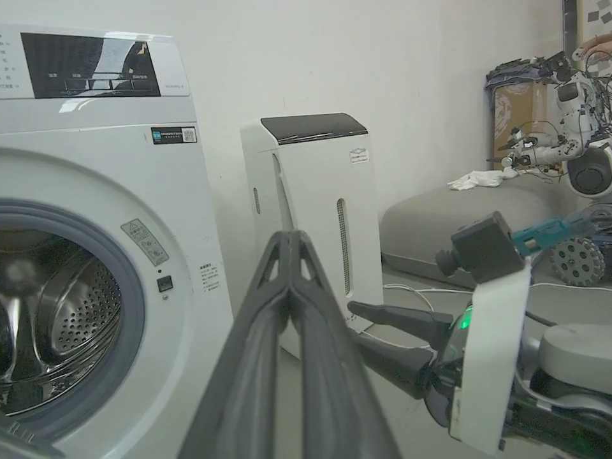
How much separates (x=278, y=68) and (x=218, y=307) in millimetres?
912

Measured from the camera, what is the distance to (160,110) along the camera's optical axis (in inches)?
17.28

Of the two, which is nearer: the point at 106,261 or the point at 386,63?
the point at 106,261

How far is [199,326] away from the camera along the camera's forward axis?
51.3cm

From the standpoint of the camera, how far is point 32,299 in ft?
2.14

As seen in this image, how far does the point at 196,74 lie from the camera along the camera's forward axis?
0.93 m

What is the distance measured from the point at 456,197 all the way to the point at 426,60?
0.72m

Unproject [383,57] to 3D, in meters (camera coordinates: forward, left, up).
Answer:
(1.380, -0.349, 0.778)

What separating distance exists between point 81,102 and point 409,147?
4.875 ft

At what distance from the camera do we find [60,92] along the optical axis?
362 mm

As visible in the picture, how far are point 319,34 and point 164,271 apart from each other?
3.619ft

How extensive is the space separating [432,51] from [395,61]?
30.7cm

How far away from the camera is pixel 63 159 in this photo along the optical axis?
0.36m

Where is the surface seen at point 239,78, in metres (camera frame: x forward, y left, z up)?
(1.020, 0.226, 0.509)

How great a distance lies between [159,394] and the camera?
19.50 inches

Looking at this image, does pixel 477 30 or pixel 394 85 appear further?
pixel 477 30

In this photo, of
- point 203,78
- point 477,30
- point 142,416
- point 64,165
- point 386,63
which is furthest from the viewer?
point 477,30

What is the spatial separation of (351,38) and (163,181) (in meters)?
1.16

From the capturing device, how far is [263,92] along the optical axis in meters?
1.08

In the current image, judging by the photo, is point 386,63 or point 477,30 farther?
point 477,30

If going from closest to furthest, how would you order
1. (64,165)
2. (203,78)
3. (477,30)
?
(64,165) < (203,78) < (477,30)

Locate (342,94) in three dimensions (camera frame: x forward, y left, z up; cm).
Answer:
(128.0, -15.1, 56.2)

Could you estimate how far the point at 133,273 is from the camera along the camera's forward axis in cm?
45.2
